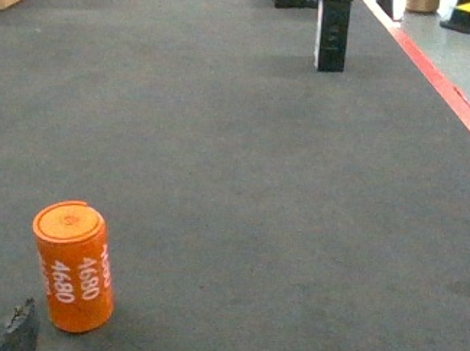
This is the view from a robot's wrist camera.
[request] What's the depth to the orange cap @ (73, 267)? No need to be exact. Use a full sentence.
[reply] From where the picture was taken, the orange cap @ (73, 267) is about 37 cm away.
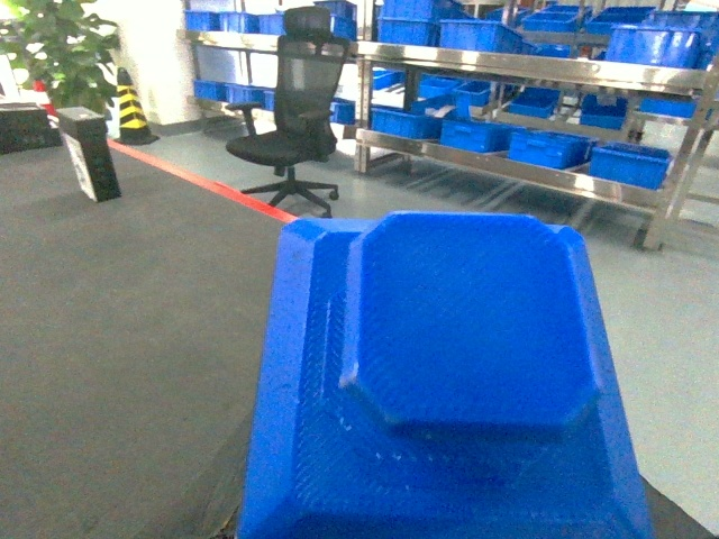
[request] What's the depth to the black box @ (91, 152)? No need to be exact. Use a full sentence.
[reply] From where the picture was taken, the black box @ (91, 152) is about 73 cm away.
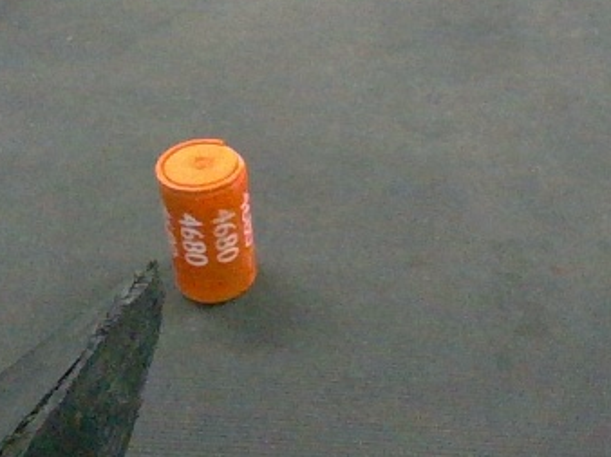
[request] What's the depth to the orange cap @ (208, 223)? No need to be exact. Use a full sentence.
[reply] From where the picture was taken, the orange cap @ (208, 223) is about 37 cm away.
